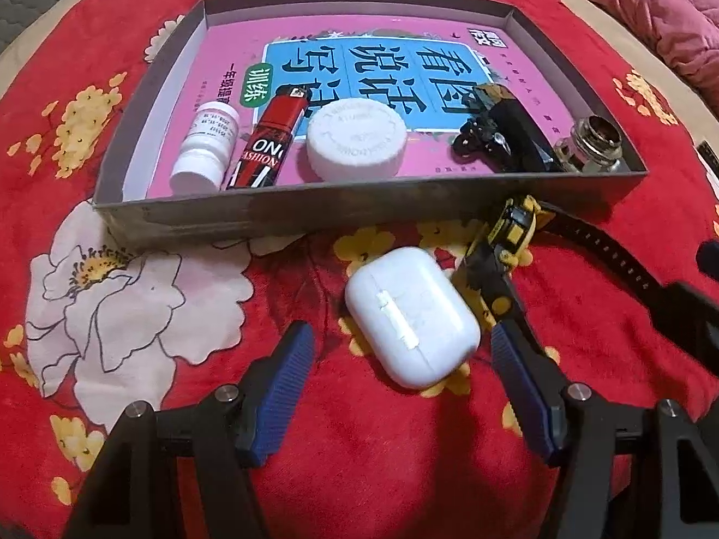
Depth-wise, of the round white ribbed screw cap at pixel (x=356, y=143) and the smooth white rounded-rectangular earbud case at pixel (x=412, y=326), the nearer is the smooth white rounded-rectangular earbud case.
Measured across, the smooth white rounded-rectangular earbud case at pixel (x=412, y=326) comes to 41 millimetres.
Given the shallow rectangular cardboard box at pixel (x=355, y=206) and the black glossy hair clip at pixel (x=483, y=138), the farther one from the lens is the black glossy hair clip.
